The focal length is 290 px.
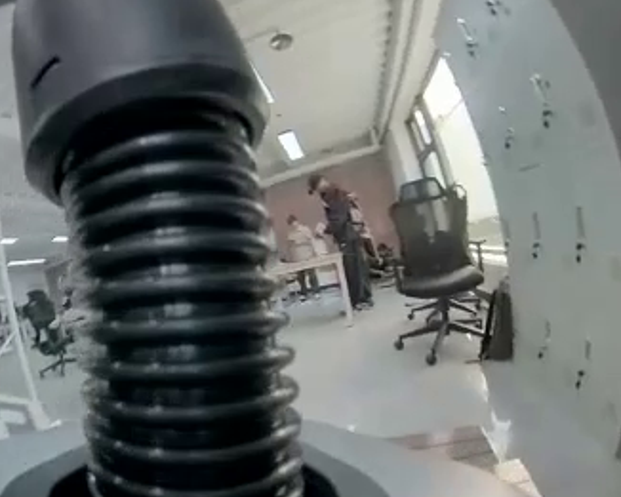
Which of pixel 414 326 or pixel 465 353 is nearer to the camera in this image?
pixel 465 353

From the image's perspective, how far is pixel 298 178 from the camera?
17.489 ft

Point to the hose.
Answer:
[174,368]

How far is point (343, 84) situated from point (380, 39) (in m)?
0.865

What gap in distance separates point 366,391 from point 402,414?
32.0cm

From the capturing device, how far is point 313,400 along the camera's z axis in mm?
1538

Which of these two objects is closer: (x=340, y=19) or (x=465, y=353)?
(x=465, y=353)

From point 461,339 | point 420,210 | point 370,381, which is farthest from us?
point 420,210

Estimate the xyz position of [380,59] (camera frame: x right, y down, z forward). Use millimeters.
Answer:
(986, -2310, 3444)

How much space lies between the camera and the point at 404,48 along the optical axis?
3.038 m

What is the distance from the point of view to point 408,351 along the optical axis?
2035mm

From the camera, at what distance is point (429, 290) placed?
1840mm

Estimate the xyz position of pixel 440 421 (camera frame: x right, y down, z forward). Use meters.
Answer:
(0.603, 0.709, 1.151)

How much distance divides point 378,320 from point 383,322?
0.114 meters

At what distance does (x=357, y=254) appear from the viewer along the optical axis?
3.679 meters

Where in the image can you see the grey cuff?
[122,23]

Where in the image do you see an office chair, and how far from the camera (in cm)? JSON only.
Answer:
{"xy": [439, 250], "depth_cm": 217.9}

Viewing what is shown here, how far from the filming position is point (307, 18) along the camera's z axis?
239.2 cm

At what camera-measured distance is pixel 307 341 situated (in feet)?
8.987

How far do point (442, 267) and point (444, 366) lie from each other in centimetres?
72.9
